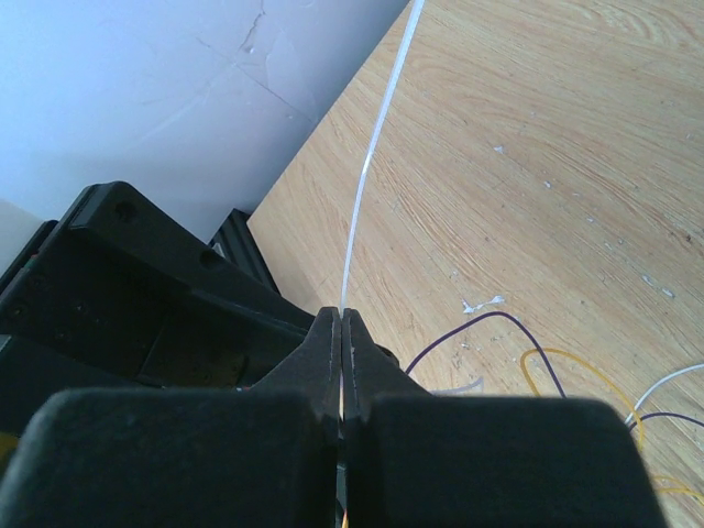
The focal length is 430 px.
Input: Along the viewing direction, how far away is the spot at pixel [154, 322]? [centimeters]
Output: 16.6 cm.
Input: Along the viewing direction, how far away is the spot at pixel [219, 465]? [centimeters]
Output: 3.2 cm.
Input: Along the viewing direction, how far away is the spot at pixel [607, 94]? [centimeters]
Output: 37.0 cm.
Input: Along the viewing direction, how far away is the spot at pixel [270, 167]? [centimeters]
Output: 73.3 cm.
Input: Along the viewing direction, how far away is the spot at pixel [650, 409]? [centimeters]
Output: 29.1 cm.
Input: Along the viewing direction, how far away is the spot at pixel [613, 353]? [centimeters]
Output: 31.5 cm.
